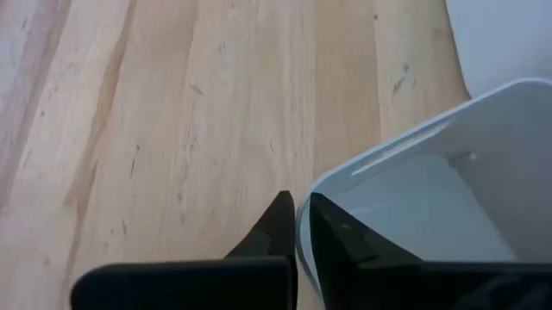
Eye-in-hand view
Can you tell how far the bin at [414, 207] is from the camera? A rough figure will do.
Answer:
Approx. 0.17 metres
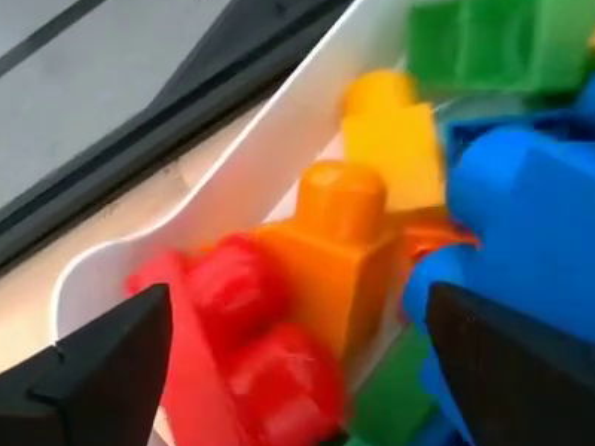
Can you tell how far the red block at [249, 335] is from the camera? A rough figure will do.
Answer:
Approx. 0.13 metres
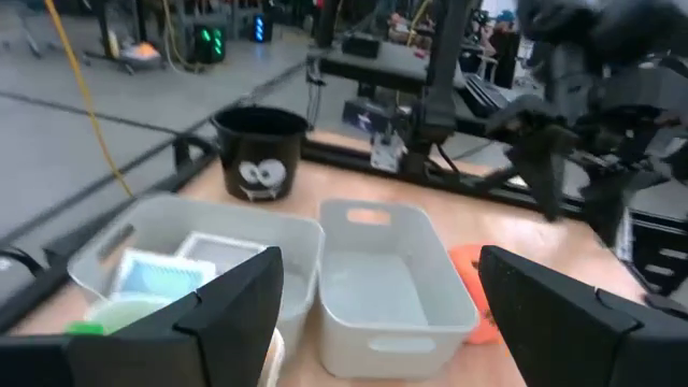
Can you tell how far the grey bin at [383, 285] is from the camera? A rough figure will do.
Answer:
Approx. 0.43 metres
